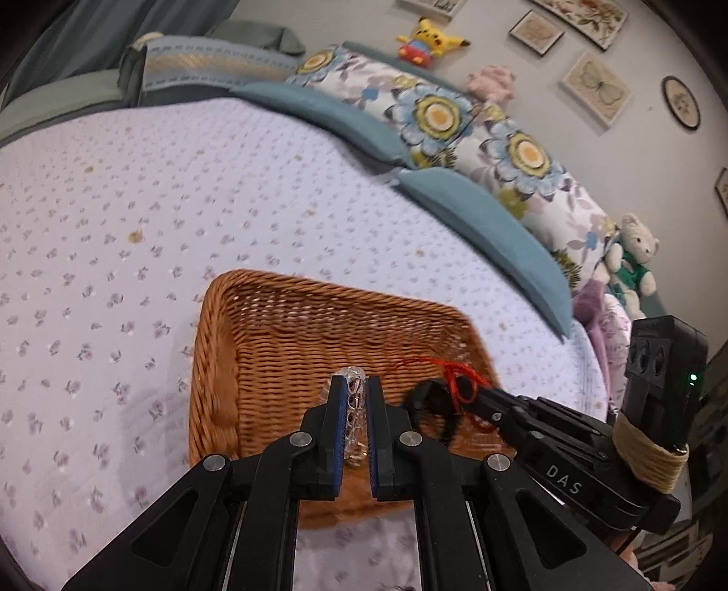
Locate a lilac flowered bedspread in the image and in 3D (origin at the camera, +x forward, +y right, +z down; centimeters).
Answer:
(136, 227), at (24.6, -26.4, -10.0)

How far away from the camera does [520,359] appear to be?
477 mm

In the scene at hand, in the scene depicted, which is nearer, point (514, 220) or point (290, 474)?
point (290, 474)

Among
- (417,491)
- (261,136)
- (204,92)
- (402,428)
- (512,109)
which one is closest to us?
(417,491)

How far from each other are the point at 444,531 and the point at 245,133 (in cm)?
74.0

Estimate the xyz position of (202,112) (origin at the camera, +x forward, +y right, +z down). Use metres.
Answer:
(0.546, -0.433, -0.553)

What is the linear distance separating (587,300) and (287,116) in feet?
3.60

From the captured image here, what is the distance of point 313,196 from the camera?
506mm

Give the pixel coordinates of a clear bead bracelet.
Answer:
[354,402]

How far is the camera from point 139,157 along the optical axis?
12.53 inches

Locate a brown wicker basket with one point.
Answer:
(272, 345)

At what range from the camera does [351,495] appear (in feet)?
0.50

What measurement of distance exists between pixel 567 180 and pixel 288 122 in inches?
35.51

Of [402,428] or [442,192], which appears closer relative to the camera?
[402,428]

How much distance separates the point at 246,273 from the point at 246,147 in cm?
45.9

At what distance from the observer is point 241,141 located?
0.51 metres

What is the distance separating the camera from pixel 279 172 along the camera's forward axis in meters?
0.50

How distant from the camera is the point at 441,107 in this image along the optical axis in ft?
2.39

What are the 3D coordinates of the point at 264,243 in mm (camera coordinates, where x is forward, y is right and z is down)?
(334, -119, -85)

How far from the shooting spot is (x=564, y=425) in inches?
5.43
